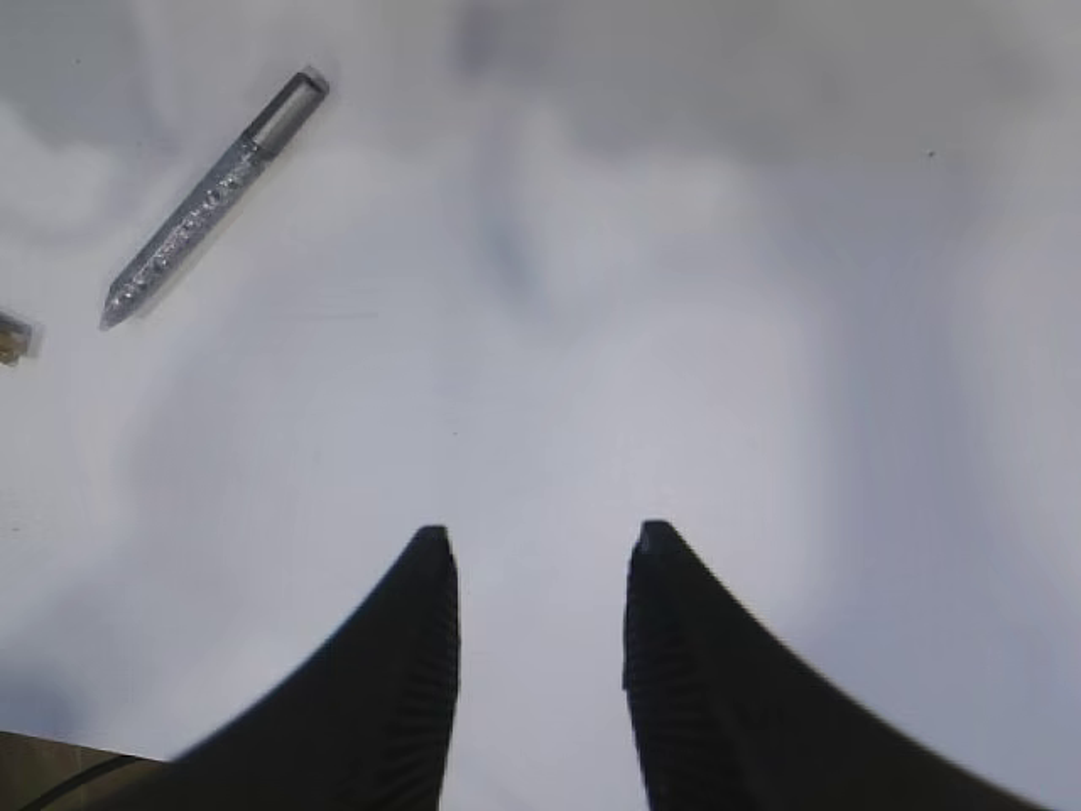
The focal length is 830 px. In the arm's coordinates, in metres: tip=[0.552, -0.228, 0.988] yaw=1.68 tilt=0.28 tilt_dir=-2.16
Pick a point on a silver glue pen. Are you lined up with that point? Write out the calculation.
Silver glue pen: pixel (282, 117)
Going straight down, the gripper lands at: (636, 316)
Gap right in the image ~ -0.130 m
Gap up in the image ~ 0.070 m
Image right, in the arm's axes = (cos(yaw), sin(yaw)) = (cos(1.68), sin(1.68)) = (-0.109, 0.994)
Image up, in the arm's axes = (-sin(yaw), cos(yaw)) = (-0.994, -0.109)
Move = gap right * image right + gap up * image up = -0.130 * (-0.109, 0.994) + 0.070 * (-0.994, -0.109) = (-0.055, -0.137) m
Target = tip + move = (0.552, -0.228) + (-0.055, -0.137) = (0.497, -0.365) m
Length of the move = sqrt((-0.055)**2 + (-0.137)**2) = 0.148 m
Lined up (within 0.02 m)? 0.148 >= 0.02, so no
